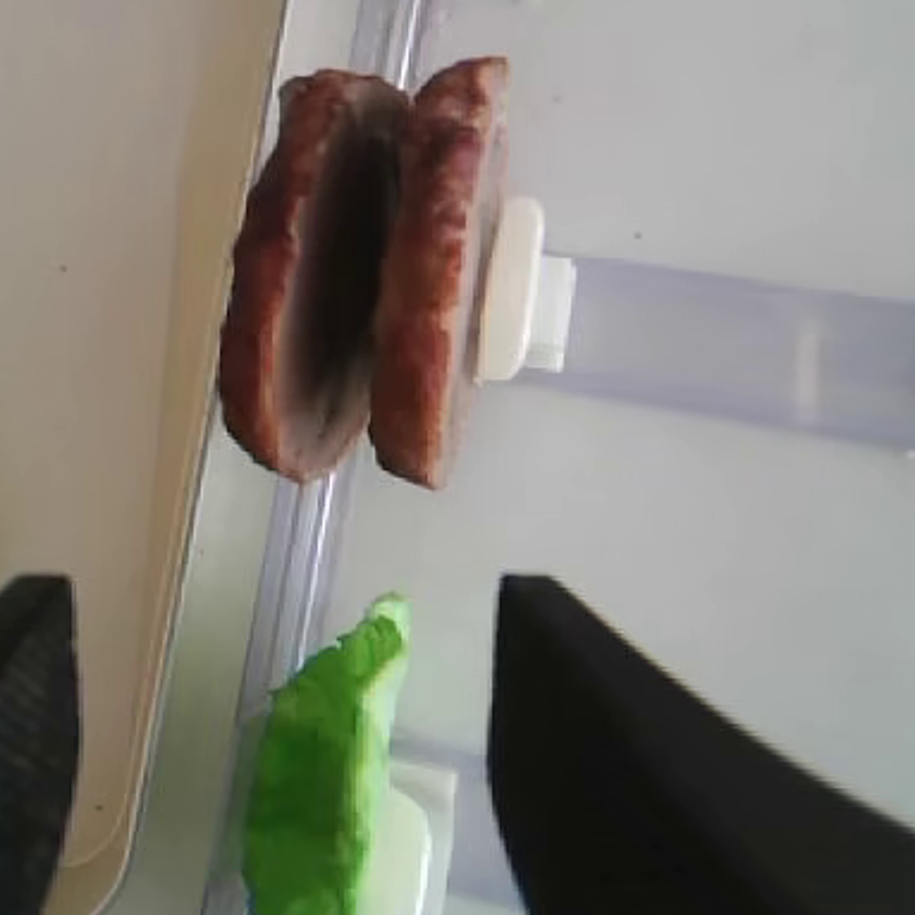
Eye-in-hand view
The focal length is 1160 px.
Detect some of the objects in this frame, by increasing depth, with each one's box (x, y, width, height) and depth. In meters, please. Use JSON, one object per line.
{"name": "brown meat patty", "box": [370, 57, 139, 430], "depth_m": 0.203}
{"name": "brown meat patty", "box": [217, 72, 194, 411], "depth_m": 0.222}
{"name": "white plastic holder", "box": [473, 196, 103, 186], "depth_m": 0.233}

